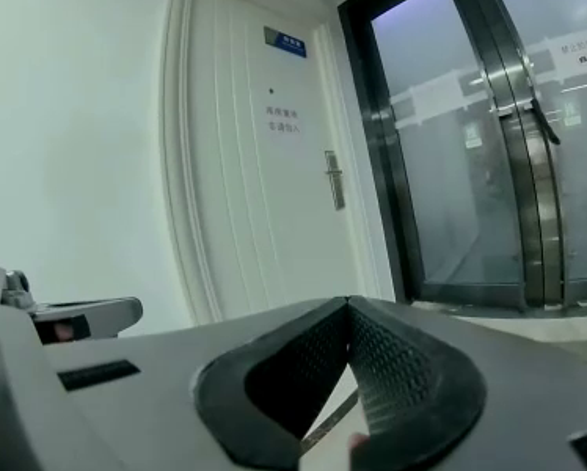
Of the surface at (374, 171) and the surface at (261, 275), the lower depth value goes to the surface at (261, 275).
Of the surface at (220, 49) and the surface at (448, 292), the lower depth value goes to the surface at (220, 49).
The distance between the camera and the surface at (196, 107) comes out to 31.8 inches.
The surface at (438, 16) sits 33.9 inches from the camera.
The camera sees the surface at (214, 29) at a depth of 31.6 inches.
